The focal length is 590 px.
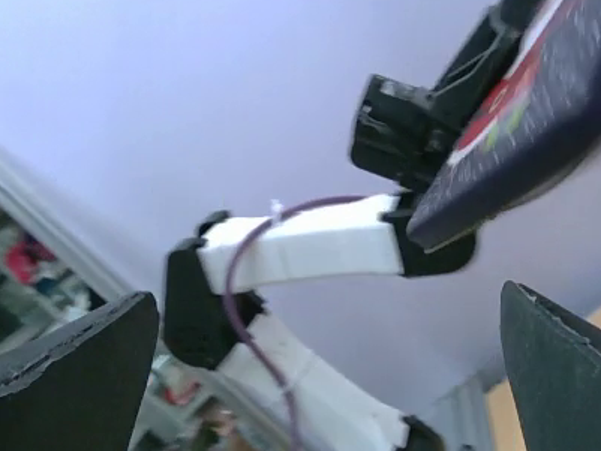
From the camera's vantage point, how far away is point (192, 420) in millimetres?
888

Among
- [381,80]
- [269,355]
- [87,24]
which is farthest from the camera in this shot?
[87,24]

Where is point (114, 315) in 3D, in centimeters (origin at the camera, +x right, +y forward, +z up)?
(-3.8, 12.6, -1.9)

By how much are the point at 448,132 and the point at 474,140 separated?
0.517 feet

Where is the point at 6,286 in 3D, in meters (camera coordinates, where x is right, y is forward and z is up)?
(-1.123, 2.356, -0.235)

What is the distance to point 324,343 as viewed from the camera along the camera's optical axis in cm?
90.2

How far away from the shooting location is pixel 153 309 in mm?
150

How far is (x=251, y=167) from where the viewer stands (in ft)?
2.67

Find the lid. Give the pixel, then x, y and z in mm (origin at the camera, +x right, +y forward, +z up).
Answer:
(585,38), at (84, 168, 55)

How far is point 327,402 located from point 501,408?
0.970 feet

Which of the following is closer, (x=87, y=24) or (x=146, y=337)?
(x=146, y=337)

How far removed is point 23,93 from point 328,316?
53.2 centimetres

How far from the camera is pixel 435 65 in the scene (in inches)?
28.63

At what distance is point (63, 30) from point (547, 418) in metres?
0.83

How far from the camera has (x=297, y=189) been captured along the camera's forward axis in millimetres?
811

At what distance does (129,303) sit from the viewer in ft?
0.44

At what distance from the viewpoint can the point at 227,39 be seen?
2.508 ft

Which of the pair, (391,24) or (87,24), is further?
(87,24)
